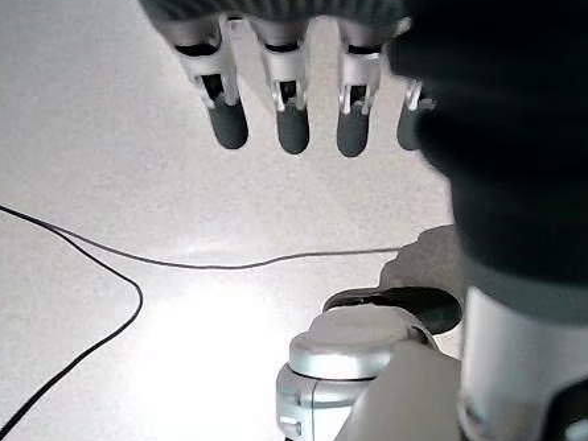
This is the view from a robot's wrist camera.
depth of the floor located at (24,97): 79.9 cm.
depth at point (27,275): 72.6 cm.
range the floor located at (24,97) to point (27,275): 31.6 cm.
lens-to-point (286,256) distance: 65.2 cm.
point (267,342) observed depth: 62.3 cm.
point (155,258) z-depth: 68.9 cm.
depth diff point (97,104) - point (157,328): 10.5 cm.
point (60,215) camera depth: 73.7 cm.
